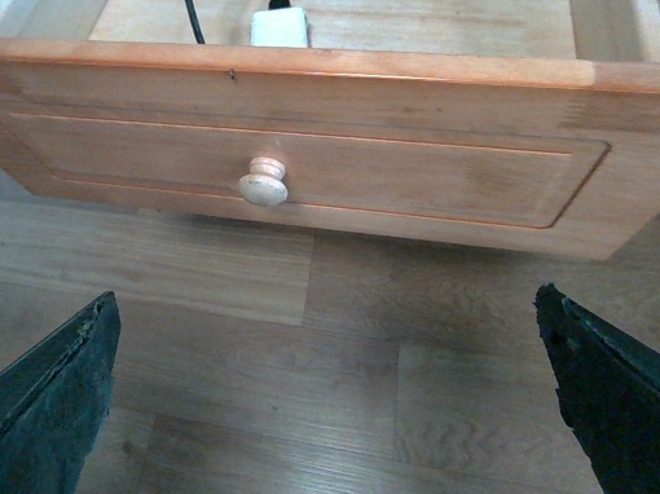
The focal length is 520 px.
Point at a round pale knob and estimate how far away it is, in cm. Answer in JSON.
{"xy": [264, 184], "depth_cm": 24.9}
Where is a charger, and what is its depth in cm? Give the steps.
Position in the image: (281, 27)
Endpoints: (251, 27), (307, 27)
Span in pixels = 307 - 251 = 56 px
Physical span ≈ 3.7 cm
Distance from the camera = focal length * physical span / span in pixels = 520 * 3.7 / 56 = 34.4 cm
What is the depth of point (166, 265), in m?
0.618
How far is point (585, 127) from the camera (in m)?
0.193
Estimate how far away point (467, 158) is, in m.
0.225
